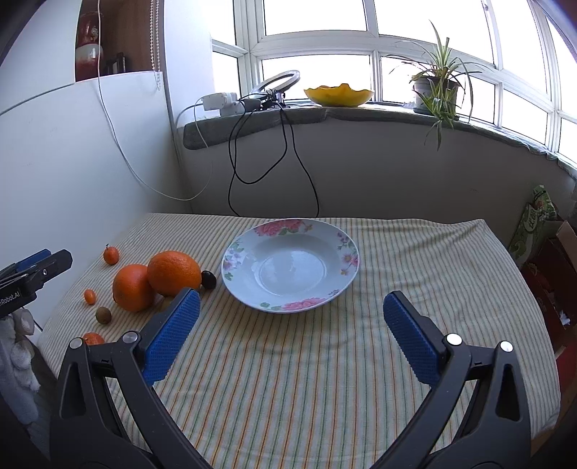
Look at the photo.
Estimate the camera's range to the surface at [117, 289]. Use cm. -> 21.5 cm
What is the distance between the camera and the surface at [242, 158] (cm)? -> 57.2 cm
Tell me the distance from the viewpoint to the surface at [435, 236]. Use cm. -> 32.3 cm
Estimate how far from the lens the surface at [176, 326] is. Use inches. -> 3.2 in
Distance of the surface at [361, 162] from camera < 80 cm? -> Yes
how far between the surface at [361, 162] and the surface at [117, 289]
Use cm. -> 56.1 cm
